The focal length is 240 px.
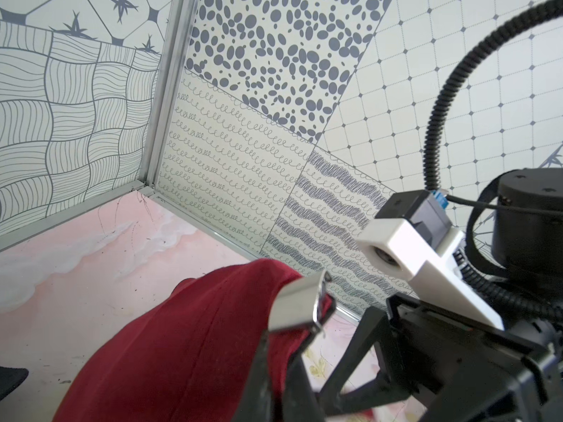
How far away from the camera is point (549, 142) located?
0.405 metres

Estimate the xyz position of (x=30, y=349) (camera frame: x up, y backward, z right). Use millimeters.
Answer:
(-145, -265, -280)

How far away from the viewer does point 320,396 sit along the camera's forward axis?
0.167 meters

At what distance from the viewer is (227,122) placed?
1.721ft

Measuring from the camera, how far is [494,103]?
1.307ft

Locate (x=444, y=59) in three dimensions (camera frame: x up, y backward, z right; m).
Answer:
(0.231, -0.390, 0.266)

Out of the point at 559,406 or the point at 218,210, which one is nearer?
the point at 559,406

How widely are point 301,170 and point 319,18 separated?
0.257 metres

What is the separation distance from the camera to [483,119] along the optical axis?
411 millimetres

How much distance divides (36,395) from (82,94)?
37.1 centimetres

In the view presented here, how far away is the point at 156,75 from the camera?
490mm

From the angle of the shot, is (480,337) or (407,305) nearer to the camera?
(480,337)

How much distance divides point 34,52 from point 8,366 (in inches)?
13.23

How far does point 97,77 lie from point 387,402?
0.535 metres

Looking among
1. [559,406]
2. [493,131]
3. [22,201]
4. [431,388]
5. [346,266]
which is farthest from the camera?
[346,266]

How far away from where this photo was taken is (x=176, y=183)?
624mm

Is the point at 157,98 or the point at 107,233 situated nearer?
the point at 107,233

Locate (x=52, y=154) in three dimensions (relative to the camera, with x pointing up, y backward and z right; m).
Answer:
(0.082, -0.364, -0.356)

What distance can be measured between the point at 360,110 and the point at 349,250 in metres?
0.293

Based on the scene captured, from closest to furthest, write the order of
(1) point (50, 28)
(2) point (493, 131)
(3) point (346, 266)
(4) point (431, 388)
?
(4) point (431, 388)
(1) point (50, 28)
(2) point (493, 131)
(3) point (346, 266)

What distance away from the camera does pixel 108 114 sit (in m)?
0.425

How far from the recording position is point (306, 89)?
0.460 metres

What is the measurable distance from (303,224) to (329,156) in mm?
163
